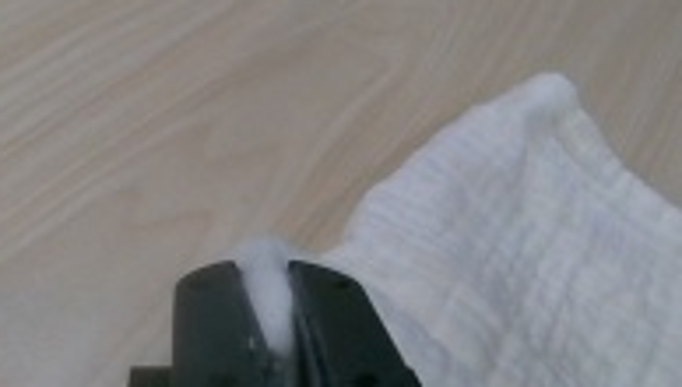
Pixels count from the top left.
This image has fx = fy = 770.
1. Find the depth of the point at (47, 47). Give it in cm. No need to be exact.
Around 25 centimeters.
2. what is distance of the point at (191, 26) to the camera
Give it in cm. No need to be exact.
About 28 centimeters from the camera.
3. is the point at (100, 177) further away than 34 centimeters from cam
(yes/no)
No.
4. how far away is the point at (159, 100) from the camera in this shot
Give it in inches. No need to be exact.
The depth is 10 inches.
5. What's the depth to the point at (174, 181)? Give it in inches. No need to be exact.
Approximately 9 inches.
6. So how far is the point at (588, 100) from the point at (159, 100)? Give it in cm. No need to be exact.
19 centimeters
